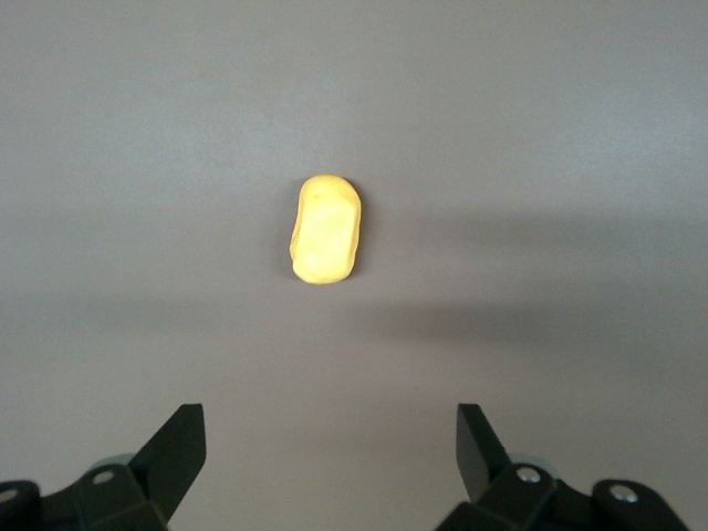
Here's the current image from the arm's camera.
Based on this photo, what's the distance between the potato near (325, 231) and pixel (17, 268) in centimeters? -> The segment joining the potato near (325, 231) and pixel (17, 268) has a length of 31.9 cm.
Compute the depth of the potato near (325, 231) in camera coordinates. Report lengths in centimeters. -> The camera sees the potato near (325, 231) at a depth of 34.2 cm.
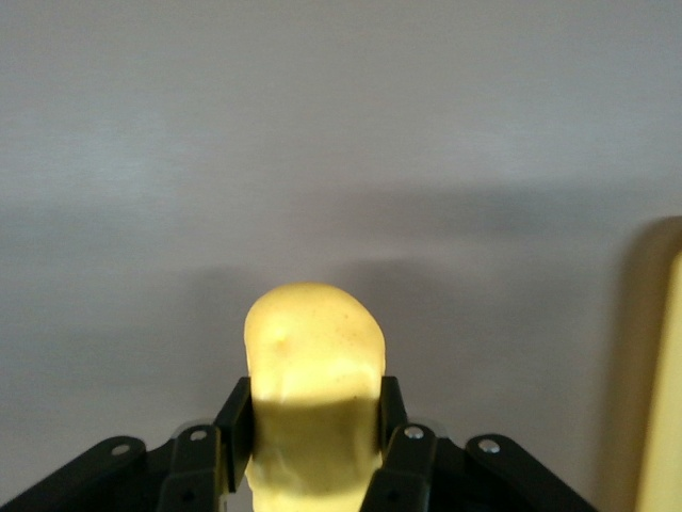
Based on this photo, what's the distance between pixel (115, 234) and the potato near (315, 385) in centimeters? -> The segment joining pixel (115, 234) and the potato near (315, 385) has a length of 17.4 cm.
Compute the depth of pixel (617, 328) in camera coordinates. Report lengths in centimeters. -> The camera sees pixel (617, 328) at a depth of 26.3 cm.
